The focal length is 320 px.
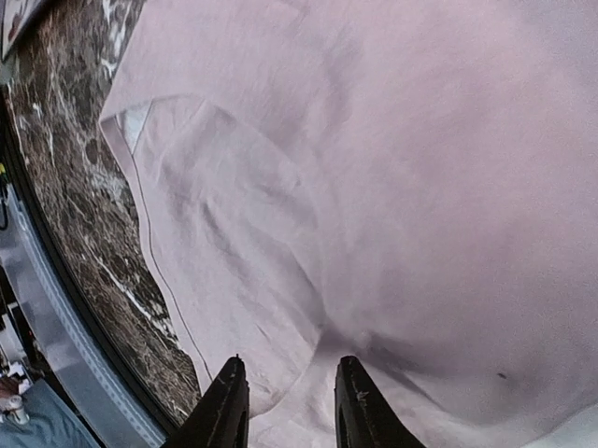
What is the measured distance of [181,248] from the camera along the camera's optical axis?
130 mm

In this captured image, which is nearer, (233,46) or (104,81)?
(233,46)

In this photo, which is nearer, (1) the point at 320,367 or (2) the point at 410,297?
(2) the point at 410,297

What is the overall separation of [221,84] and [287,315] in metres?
0.082

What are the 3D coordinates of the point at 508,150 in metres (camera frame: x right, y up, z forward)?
(0.052, 0.018, 0.063)

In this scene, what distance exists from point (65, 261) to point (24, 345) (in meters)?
0.739

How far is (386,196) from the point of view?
82mm

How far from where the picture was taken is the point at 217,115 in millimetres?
103

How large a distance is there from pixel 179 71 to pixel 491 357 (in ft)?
0.471

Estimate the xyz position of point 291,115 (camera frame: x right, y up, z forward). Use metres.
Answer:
(0.000, 0.032, 0.089)

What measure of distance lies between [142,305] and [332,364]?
120 mm

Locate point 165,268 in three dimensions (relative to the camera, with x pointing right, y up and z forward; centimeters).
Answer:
(-5.8, -2.1, 14.1)

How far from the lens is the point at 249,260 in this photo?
11.0 centimetres

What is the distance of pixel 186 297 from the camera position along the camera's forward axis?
13.8cm

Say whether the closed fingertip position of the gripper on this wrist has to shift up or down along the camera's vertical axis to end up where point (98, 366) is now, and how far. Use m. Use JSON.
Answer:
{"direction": "down", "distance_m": 0.090}

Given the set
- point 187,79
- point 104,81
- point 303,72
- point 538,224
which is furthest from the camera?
point 104,81

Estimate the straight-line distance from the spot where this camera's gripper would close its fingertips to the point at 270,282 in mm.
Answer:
36

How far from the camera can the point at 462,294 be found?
0.077 meters

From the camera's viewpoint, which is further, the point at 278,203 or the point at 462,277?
the point at 278,203

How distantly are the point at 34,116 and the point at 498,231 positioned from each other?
32.4 cm

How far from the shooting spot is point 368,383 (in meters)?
0.080

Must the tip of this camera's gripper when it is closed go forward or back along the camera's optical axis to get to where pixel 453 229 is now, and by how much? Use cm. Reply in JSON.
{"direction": "back", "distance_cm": 1.9}

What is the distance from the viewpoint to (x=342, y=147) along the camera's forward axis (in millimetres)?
85

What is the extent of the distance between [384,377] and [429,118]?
0.081 m

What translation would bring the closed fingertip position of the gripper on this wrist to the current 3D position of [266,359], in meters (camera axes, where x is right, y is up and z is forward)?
(-0.010, -0.003, 0.027)

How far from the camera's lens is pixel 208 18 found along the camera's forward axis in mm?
94

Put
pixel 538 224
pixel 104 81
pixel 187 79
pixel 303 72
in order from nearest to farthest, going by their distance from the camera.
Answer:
pixel 538 224, pixel 303 72, pixel 187 79, pixel 104 81
